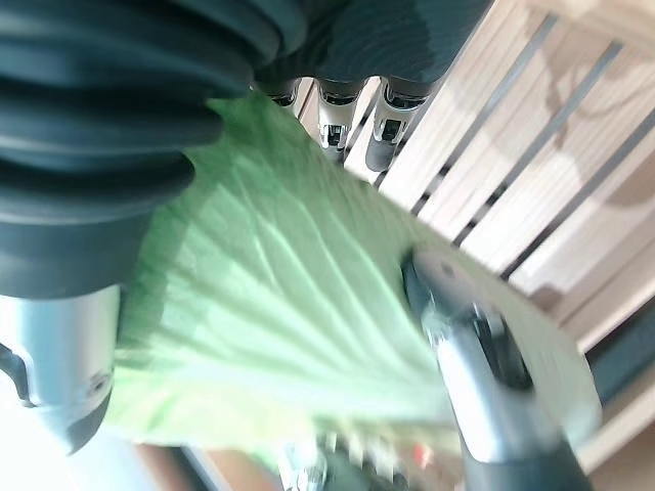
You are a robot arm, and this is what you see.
What's the camera's distance to the point at 472,292?
[A] 6cm [B] 10cm
Answer: [B]
From this vantage point, how far off is the point at 383,277?
[A] 15cm [B] 10cm [C] 22cm [D] 7cm
Answer: [B]
From the camera, how far is the point at 217,314?
[A] 4cm [B] 3cm [C] 6cm [D] 9cm
Answer: [D]
How far does the camera sit from the point at 548,403?
[A] 36cm [B] 20cm [C] 11cm
Answer: [C]
When you look at this picture and think about how far things are from the camera, which would you say is nearer, the point at 129,65 or the point at 272,307?
[A] the point at 272,307 [B] the point at 129,65
Answer: [B]
